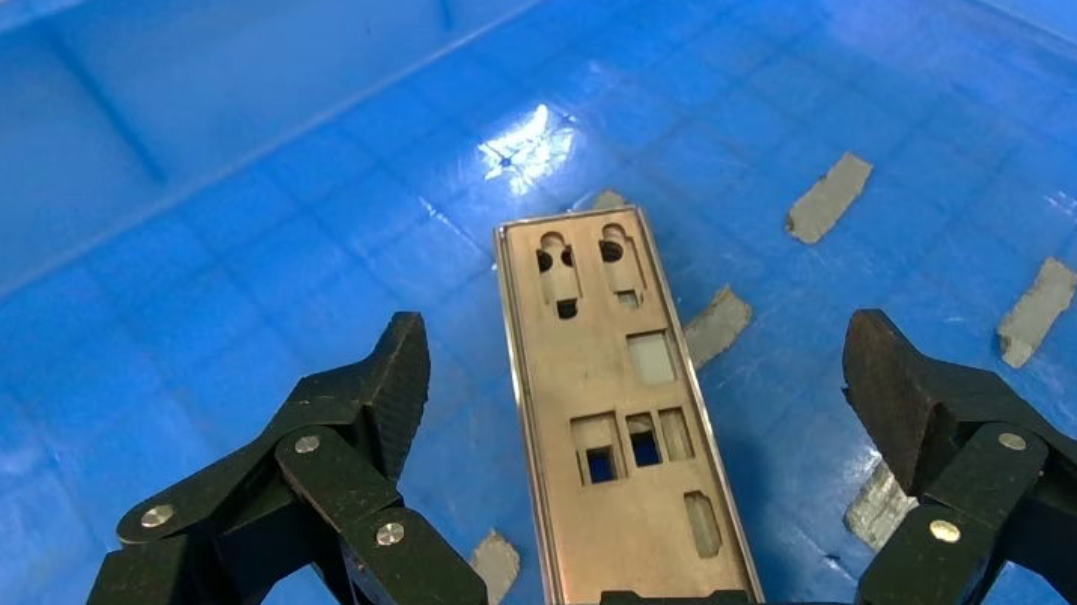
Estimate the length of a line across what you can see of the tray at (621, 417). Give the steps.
Real size ≈ 4.7 cm
Edges: (522, 429), (702, 400)
Size in the image = √((702 - 522)² + (429 - 400)²) = 182 px
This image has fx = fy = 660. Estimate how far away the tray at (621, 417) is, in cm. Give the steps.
Distance from the camera = focal length · real size / size in the image = 660 · 4.7 / 182 = 17.0 cm
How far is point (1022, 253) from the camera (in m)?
0.222
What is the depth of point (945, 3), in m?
0.301
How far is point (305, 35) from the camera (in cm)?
23.0
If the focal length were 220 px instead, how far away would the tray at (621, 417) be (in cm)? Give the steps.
Distance from the camera = focal length · real size / size in the image = 220 · 4.7 / 182 = 5.7 cm
